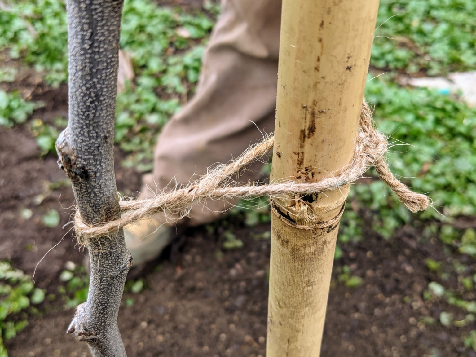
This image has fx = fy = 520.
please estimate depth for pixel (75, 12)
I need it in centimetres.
19.6

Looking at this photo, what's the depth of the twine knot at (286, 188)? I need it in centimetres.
22.4

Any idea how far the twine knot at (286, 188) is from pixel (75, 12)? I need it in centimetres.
11.0

